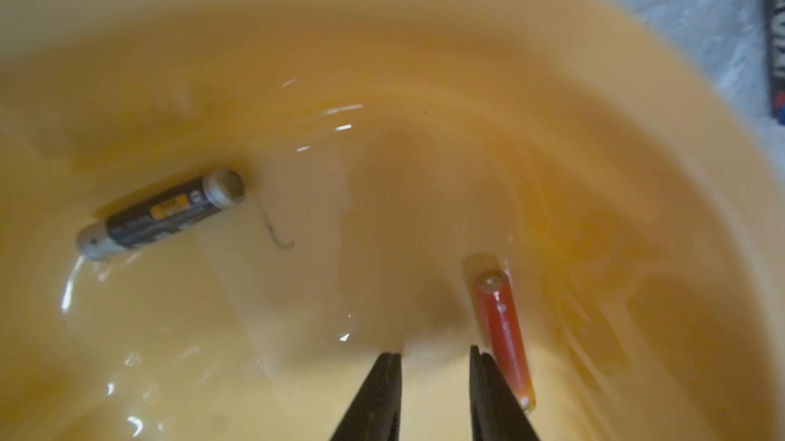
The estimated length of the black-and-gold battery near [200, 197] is 45 mm.
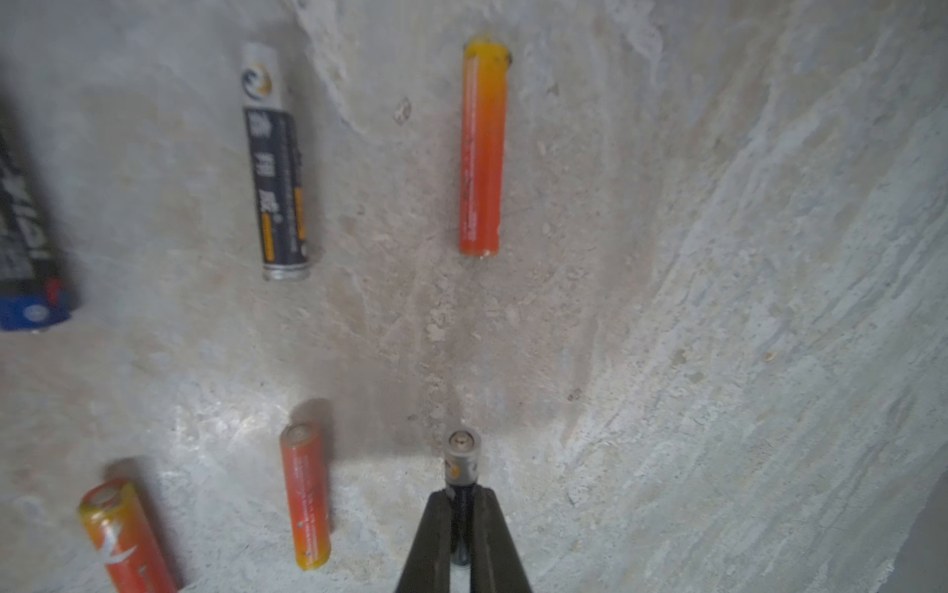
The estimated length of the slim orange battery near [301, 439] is 43 mm.
